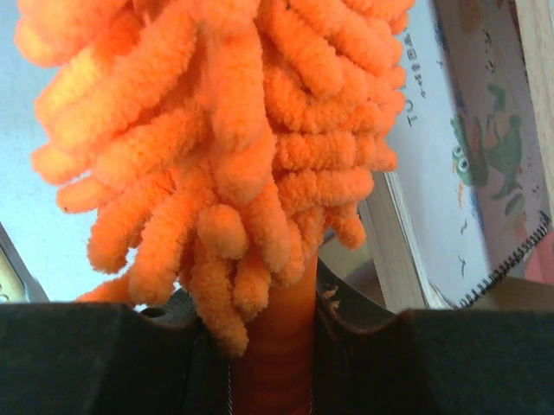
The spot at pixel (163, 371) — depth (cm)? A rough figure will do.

About 5 cm.

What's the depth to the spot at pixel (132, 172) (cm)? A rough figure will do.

About 6 cm.

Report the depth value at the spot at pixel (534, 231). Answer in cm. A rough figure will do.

About 32 cm.

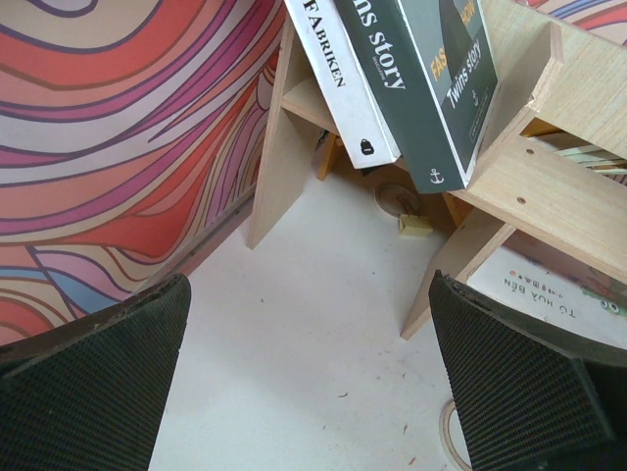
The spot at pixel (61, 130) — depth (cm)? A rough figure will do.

About 30 cm.

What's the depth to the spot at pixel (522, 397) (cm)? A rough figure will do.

About 8 cm.

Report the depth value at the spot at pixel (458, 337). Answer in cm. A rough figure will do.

About 12 cm.

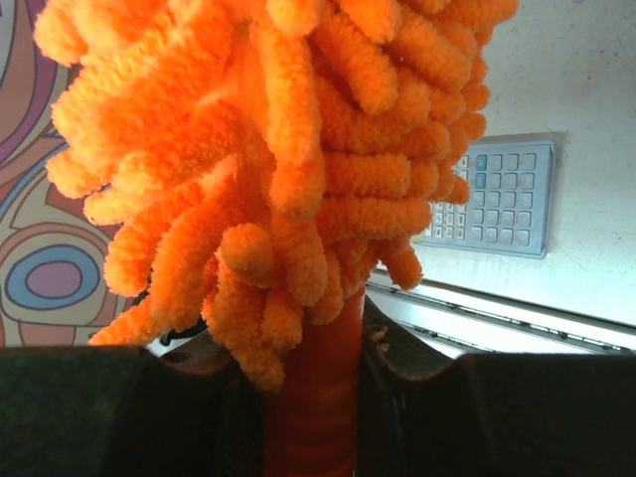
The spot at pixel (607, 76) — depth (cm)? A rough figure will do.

About 24 cm.

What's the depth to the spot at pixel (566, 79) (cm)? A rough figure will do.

About 26 cm.

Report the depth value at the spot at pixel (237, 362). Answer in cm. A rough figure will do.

About 7 cm.

